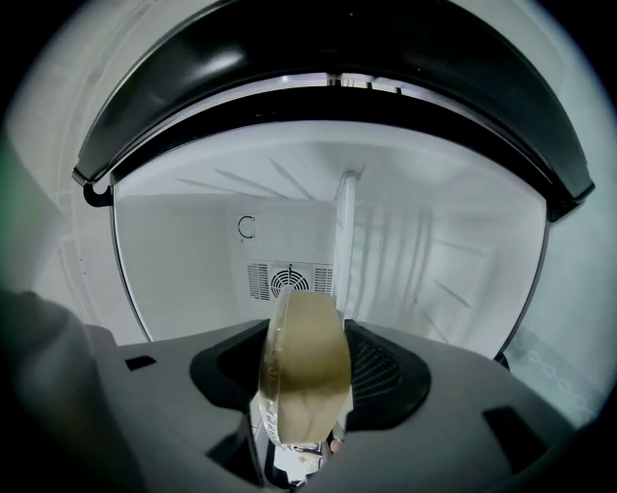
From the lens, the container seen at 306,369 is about 7.1 centimeters away.
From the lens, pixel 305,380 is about 6.6 centimeters away.
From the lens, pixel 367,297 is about 27.9 centimeters away.
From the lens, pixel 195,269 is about 20.3 centimeters away.
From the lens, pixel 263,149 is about 6.0 centimeters away.
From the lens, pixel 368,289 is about 27.5 centimeters away.
